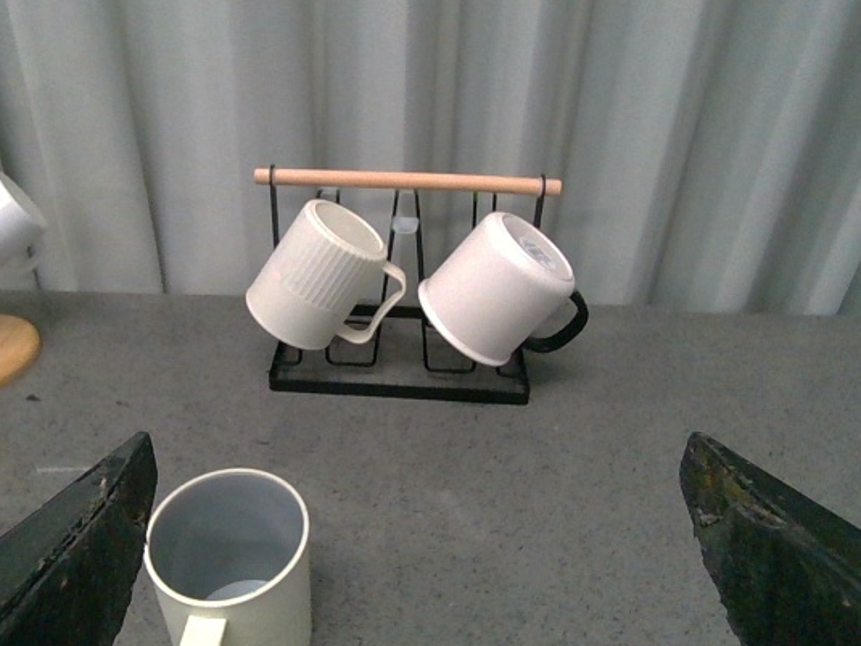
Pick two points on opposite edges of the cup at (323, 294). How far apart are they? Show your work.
Real span ~ 11.6 cm
Opposite edges: (290, 345), (369, 225)
Span in the image = sqrt((369 - 290)**2 + (345 - 225)**2) = 144 px
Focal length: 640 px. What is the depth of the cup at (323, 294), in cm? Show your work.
Distance = focal length * real span / span in the image = 640 * 11.6 / 144 = 51.6 cm
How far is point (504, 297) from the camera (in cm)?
46.7
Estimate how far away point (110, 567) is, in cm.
8.3
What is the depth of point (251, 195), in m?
0.640
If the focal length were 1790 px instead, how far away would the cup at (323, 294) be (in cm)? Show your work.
Distance = focal length * real span / span in the image = 1790 * 11.6 / 144 = 144.2 cm
